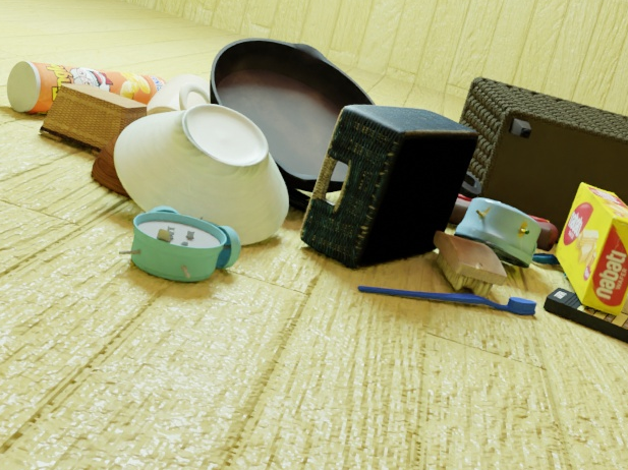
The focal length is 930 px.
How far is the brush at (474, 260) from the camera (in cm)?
92.8
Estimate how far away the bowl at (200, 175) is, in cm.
87.8
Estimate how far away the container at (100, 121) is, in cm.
105.2
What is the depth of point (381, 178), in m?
0.907
